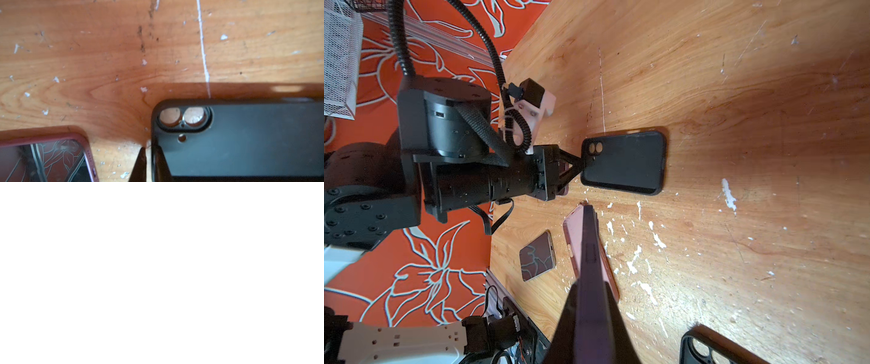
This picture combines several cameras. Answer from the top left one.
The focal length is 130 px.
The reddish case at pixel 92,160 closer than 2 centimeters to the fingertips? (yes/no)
no

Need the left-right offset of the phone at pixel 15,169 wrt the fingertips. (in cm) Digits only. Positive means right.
-10.8

